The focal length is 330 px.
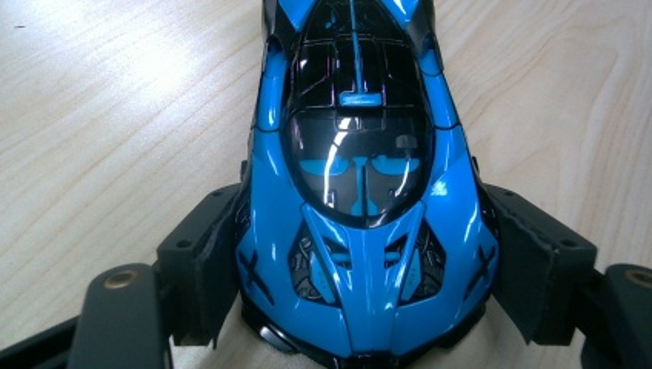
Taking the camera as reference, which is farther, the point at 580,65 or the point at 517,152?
the point at 580,65

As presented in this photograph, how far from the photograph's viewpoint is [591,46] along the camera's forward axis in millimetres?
159

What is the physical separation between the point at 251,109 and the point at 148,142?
0.04 metres

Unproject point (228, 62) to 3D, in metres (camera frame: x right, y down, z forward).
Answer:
(-0.044, -0.056, 0.151)

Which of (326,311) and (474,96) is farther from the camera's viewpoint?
(474,96)

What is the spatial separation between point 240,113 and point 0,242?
0.295ft

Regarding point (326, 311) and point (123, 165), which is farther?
point (123, 165)

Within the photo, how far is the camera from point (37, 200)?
0.378ft

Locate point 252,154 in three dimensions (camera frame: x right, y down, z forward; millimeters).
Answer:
(-19, -8, 85)

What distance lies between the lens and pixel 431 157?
8.1 cm

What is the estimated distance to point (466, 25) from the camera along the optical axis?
166mm

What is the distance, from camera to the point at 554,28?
16.5 centimetres

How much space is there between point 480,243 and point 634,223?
7.9 centimetres

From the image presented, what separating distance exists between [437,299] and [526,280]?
0.063 ft

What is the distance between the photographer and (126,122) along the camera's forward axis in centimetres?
13.3

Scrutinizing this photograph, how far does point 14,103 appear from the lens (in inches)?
5.40

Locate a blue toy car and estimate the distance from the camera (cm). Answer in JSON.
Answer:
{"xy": [362, 191], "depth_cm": 7.7}

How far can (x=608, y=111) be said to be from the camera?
13.8cm
